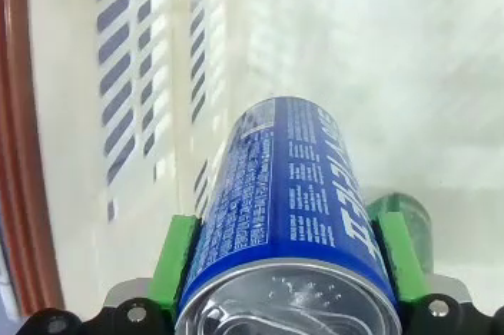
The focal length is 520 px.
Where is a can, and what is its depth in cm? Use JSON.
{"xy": [287, 331], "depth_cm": 10.3}
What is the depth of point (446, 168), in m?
0.302
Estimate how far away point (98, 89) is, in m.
0.174
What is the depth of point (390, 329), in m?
0.099
